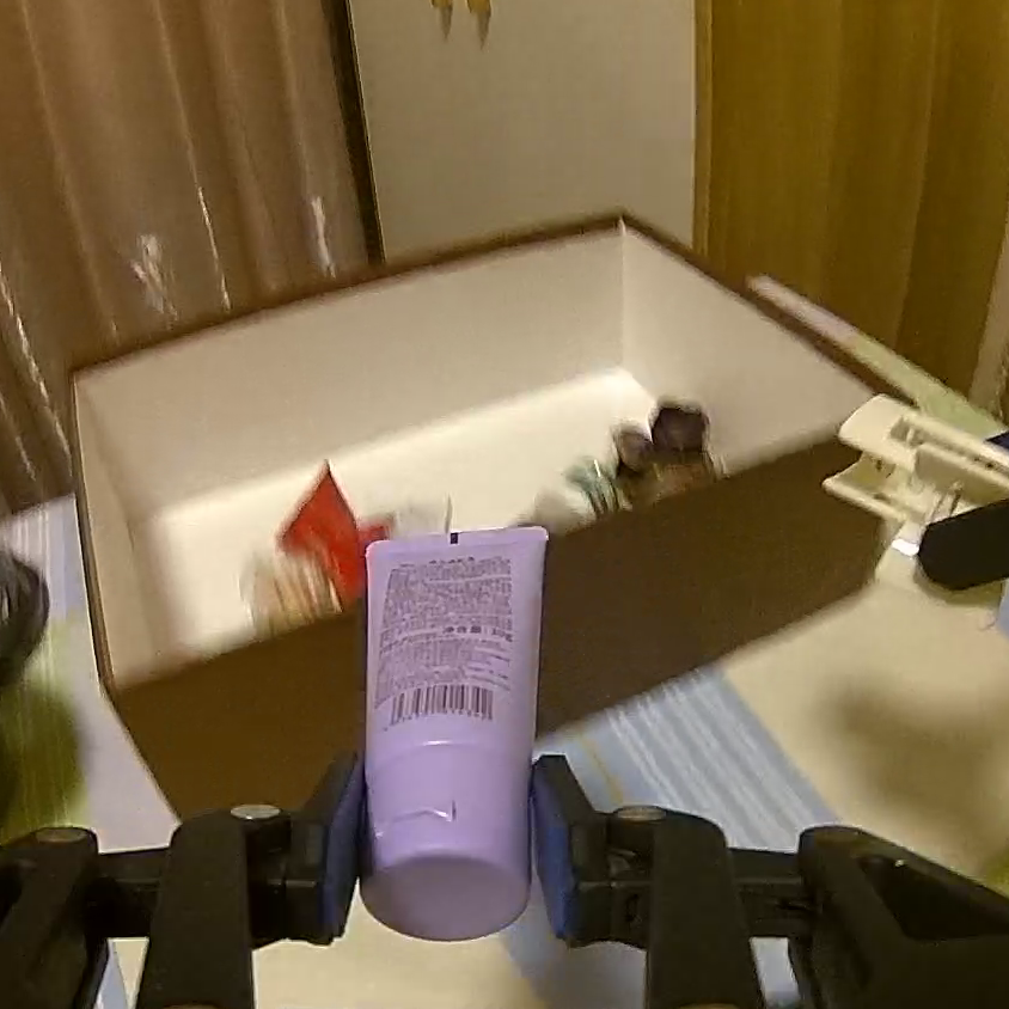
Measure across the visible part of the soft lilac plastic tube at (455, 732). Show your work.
Real size ≈ 2.8 cm
Opposite edges: (366, 731), (533, 734)
Size in pixels = √((533 − 366)² + (734 − 731)²) = 167 px
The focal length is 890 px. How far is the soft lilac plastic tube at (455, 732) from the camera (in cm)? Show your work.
Depth = focal length × real size / size in pixels = 890 × 2.8 / 167 = 14.9 cm
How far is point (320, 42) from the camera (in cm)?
116.0
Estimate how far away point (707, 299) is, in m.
0.465
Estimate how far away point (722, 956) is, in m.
0.071
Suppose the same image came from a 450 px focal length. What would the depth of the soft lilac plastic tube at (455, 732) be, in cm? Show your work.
Depth = focal length × real size / size in pixels = 450 × 2.8 / 167 = 7.5 cm
